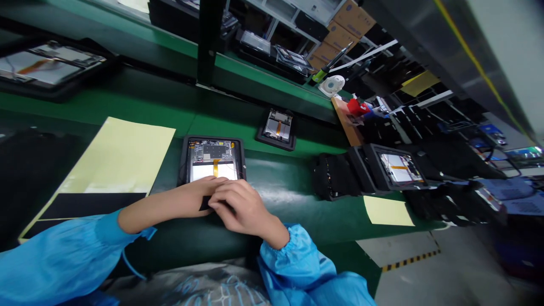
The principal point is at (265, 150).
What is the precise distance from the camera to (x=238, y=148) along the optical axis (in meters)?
0.400

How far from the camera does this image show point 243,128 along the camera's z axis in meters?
0.464

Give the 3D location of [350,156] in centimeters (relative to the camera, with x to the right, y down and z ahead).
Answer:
(23.6, 2.1, 36.8)

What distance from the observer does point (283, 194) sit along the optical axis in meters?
0.411

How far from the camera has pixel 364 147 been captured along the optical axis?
1.220ft

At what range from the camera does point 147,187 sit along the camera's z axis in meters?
0.278

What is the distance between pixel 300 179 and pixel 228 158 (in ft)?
0.883

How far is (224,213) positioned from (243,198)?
0.139 ft

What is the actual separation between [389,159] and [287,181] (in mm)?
299

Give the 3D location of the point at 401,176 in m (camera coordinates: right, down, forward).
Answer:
(0.372, 0.094, 0.361)

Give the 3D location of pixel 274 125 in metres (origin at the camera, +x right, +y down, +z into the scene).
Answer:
(0.035, -0.132, 0.525)

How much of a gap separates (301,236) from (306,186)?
0.228 m

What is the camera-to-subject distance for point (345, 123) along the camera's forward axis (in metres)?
0.800

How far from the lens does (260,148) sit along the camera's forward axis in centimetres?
45.8

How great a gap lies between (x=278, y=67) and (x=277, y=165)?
2.461ft

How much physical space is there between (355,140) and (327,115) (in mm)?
288

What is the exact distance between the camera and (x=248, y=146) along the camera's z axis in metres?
0.442

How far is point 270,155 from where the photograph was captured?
460mm
